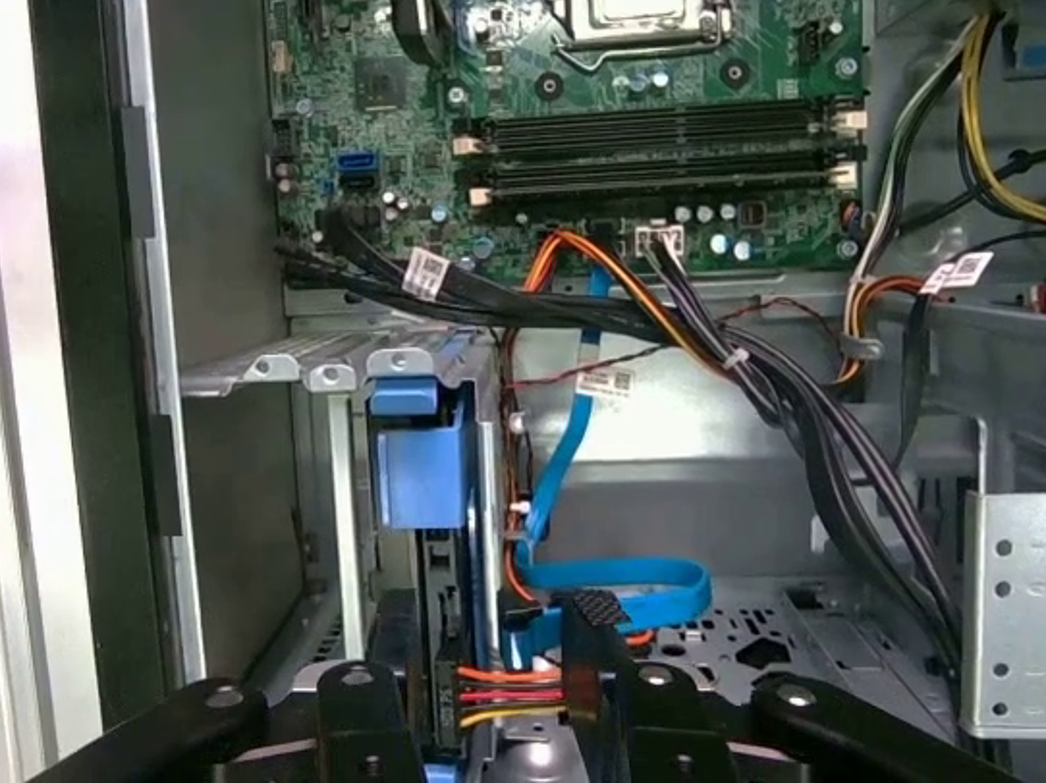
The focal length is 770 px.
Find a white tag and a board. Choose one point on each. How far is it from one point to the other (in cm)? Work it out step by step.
White tag: at (429, 270), depth ≈ 26.1 cm
Board: at (346, 89), depth ≈ 33.0 cm
Difference in the image plane ≈ 9.2 cm
Depth difference = 33.0 - 26.1 = 6.9 cm
Total distance = √(difference in the image plane² + depth difference²) = √(9.2² + 6.9²) = 11.5 cm
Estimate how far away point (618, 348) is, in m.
0.290
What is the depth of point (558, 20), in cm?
31.7
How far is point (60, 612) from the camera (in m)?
0.396
